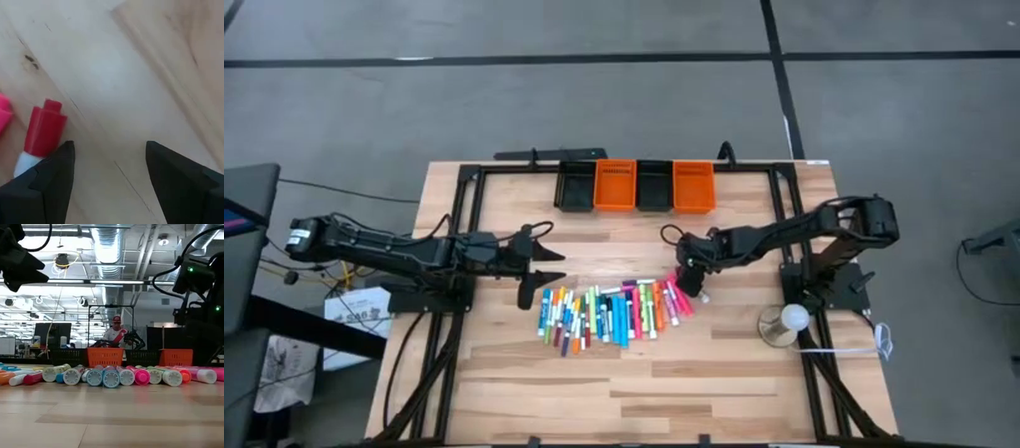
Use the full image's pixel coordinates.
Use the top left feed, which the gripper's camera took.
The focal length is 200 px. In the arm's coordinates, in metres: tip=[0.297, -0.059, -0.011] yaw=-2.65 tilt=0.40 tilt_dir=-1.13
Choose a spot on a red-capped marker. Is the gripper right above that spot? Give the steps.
Red-capped marker: pixel (39, 135)
Going straight down, the gripper lands at: (109, 146)
Error right in the picture ~ -0.036 m
Error up in the picture ~ 0.007 m
Picture right, in the arm's axes = (cos(yaw), sin(yaw)) = (cos(-2.65), sin(-2.65)) = (-0.882, -0.472)
Picture up, in the arm's axes = (-sin(yaw), cos(yaw)) = (0.472, -0.882)
Move = error right * picture right + error up * picture up = -0.036 * (-0.882, -0.472) + 0.007 * (0.472, -0.882) = (0.035, 0.011) m
Goal = tip + move = (0.297, -0.059) + (0.035, 0.011) = (0.332, -0.048) m
Distance to move = sqrt(0.035**2 + 0.011**2) = 0.037 m
Lined up (within 0.02 m)? 0.037 >= 0.02, so no
